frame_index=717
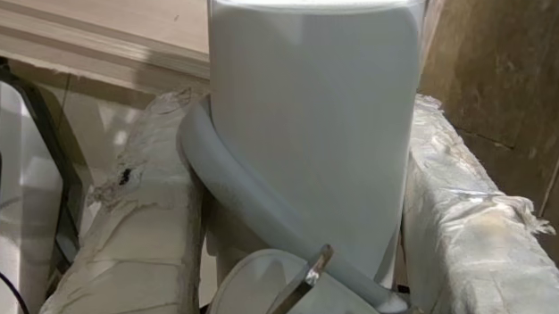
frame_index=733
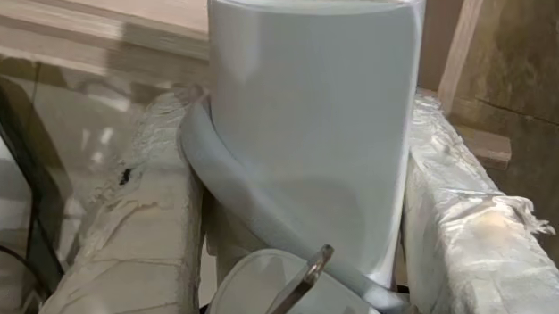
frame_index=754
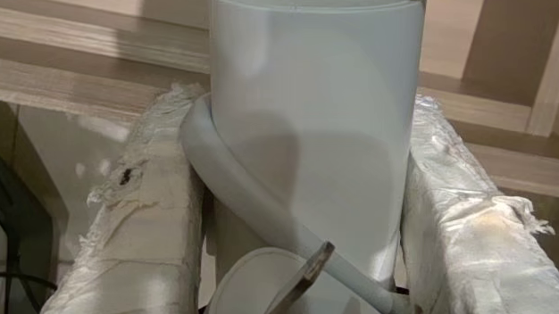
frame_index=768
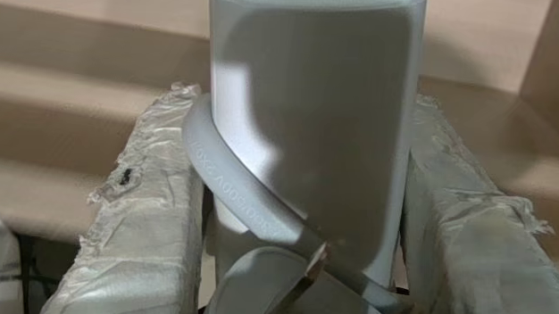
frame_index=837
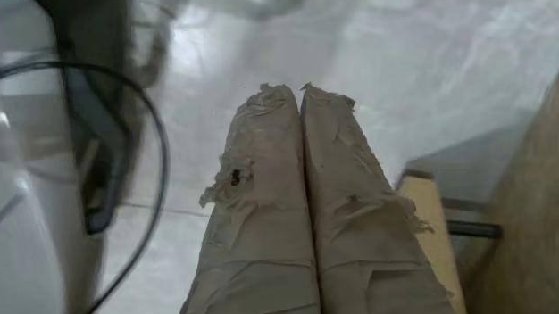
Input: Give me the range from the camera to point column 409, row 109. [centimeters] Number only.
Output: 70.2
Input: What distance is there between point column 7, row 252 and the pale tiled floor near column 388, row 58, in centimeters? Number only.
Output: 45.0
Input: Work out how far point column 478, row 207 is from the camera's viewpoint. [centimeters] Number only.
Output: 80.3
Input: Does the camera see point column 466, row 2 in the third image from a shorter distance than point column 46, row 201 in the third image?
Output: Yes
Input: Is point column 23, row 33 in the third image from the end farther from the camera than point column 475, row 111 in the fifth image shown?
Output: No
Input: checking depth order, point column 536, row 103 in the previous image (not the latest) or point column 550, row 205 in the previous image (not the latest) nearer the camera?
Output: point column 550, row 205 in the previous image (not the latest)
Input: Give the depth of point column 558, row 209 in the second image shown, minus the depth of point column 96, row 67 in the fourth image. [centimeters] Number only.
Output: 19.0
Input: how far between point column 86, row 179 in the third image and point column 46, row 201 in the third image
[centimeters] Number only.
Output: 6.0
